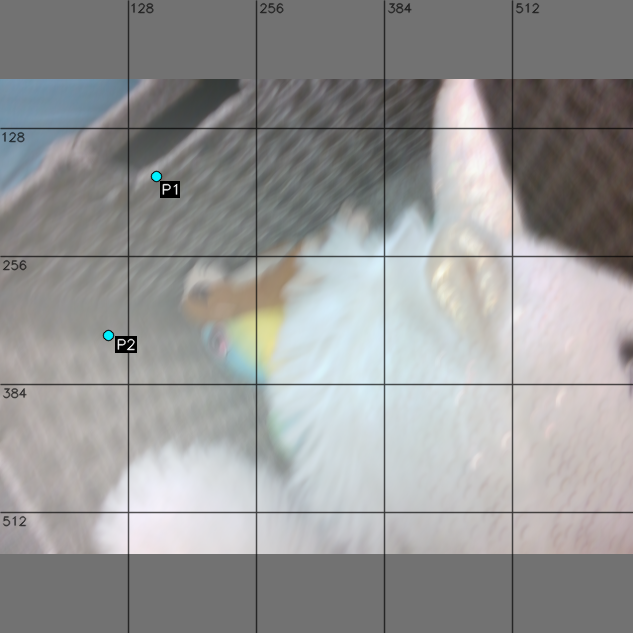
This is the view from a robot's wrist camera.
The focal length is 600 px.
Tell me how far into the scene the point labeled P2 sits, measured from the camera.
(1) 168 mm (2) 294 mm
(2)
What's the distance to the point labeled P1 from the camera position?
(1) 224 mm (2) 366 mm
(1)
